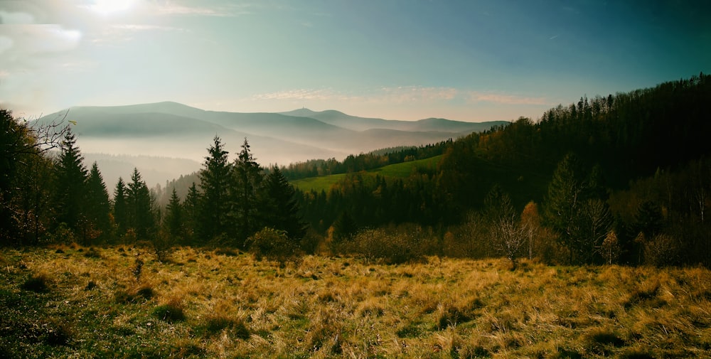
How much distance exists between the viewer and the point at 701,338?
5.95 m

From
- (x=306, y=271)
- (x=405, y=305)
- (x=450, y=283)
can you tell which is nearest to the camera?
(x=405, y=305)

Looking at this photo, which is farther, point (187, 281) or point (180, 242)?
point (180, 242)

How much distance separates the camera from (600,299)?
8.84 metres

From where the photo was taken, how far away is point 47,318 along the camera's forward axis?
7.47 meters

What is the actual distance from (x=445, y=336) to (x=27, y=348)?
29.6 ft

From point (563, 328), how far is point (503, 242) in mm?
15714

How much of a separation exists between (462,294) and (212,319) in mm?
8240

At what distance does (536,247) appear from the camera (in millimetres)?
40750

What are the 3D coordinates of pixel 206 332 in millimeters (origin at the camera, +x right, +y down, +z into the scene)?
(-4084, 4191, 8352)

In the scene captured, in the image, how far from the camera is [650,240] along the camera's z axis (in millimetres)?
41531

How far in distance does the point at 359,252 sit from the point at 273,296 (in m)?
14.3

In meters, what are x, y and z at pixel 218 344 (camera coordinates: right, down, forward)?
(-3.42, 4.13, 7.62)

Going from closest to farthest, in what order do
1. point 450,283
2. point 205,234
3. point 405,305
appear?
1. point 405,305
2. point 450,283
3. point 205,234

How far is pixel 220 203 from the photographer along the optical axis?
3603cm

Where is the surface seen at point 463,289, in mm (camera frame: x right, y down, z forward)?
(4110, 4177, 11547)

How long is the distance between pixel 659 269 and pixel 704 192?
69387mm

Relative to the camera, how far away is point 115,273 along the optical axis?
12.8m

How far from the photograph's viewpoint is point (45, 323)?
7.18 metres

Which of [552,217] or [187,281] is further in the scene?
[552,217]

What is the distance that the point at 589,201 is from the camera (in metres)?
41.5

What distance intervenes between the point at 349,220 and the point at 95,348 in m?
51.4

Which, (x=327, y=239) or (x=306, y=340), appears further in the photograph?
(x=327, y=239)
